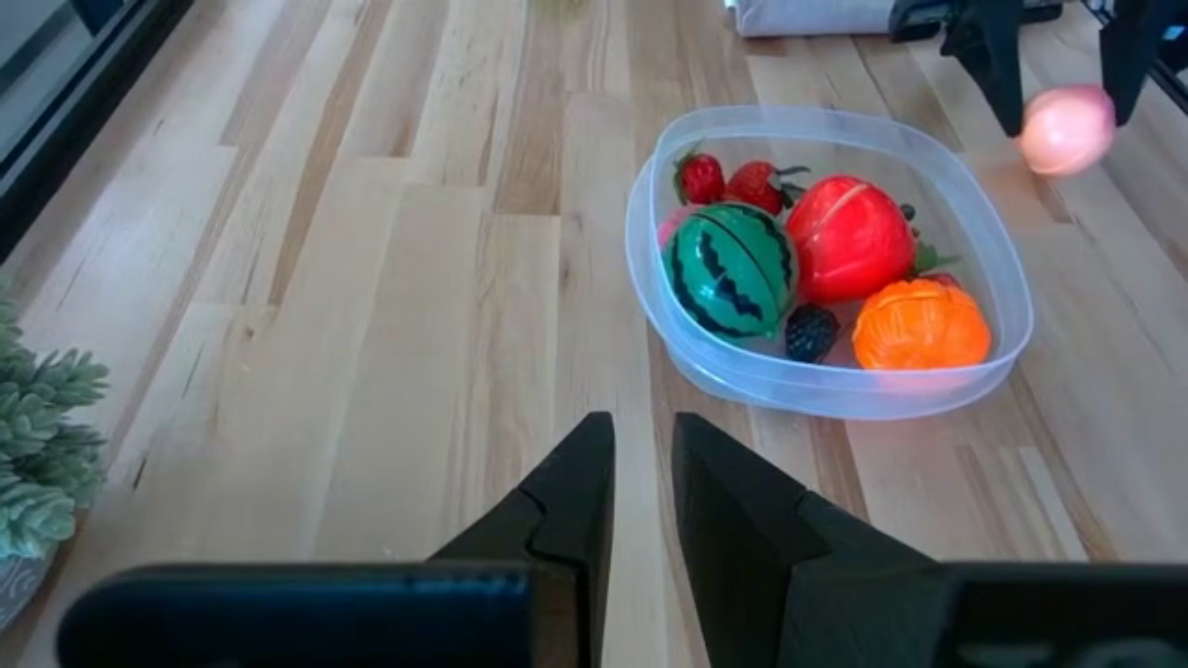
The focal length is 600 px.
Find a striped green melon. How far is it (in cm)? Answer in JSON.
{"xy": [728, 256], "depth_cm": 23.5}
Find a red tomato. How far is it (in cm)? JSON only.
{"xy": [847, 223], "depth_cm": 25.6}
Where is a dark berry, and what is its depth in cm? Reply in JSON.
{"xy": [810, 334], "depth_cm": 26.4}
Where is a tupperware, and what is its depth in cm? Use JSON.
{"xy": [839, 141], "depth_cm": 38.0}
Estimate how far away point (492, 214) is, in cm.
33.2
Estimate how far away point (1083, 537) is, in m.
0.25
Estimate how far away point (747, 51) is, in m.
0.44
